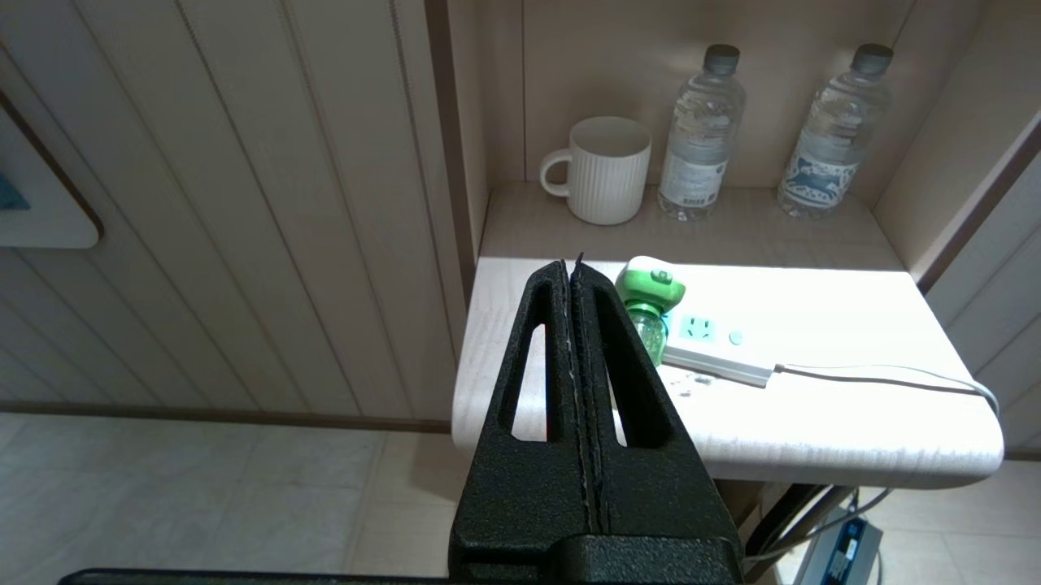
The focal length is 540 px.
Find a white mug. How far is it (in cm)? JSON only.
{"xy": [603, 170], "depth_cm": 57.5}
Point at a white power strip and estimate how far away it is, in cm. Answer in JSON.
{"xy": [715, 344], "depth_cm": 47.7}
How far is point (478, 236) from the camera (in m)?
0.594
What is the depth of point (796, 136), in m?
0.622
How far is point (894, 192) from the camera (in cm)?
60.1
